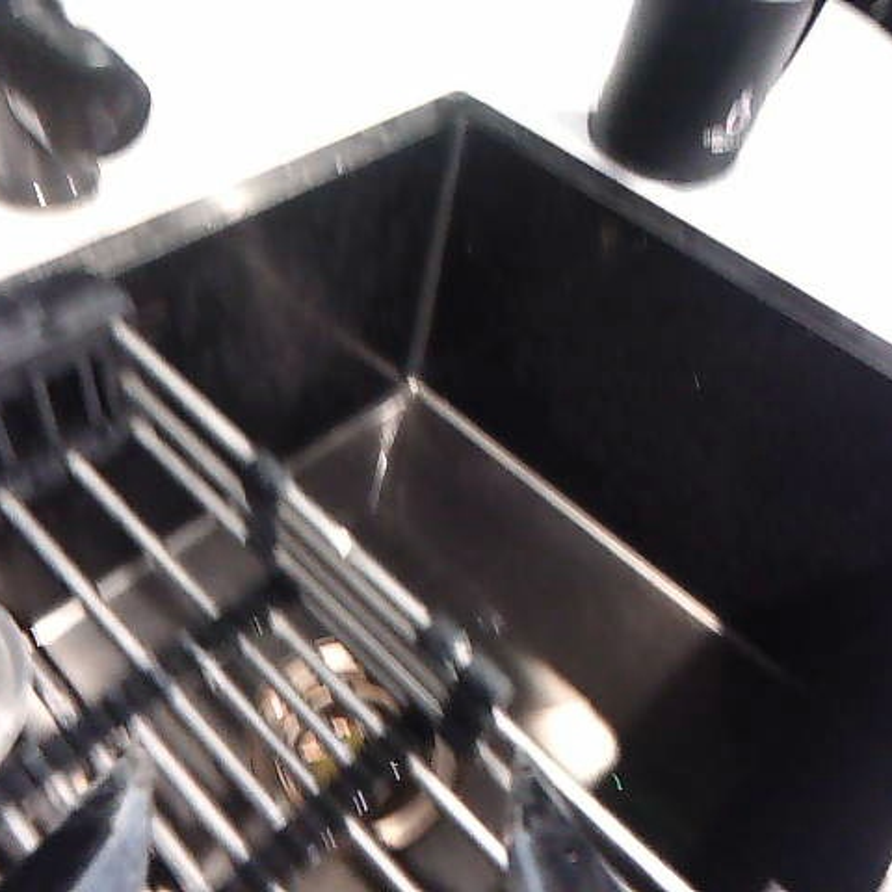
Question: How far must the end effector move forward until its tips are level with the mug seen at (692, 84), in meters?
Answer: 0.390 meters

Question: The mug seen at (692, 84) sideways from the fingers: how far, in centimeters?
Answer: right: 14.5 centimeters

